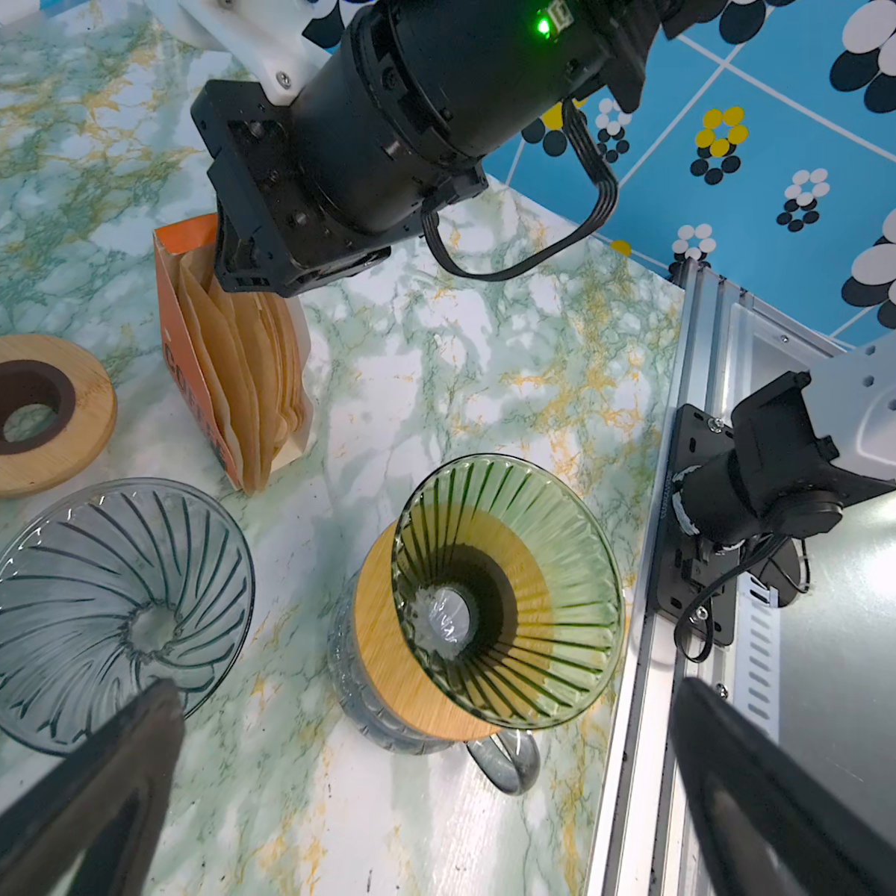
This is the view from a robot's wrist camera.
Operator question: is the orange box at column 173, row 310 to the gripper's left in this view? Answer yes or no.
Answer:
Yes
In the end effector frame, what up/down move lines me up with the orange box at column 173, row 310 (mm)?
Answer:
Up by 10 millimetres
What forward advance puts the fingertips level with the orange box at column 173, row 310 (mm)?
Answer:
Around 220 millimetres
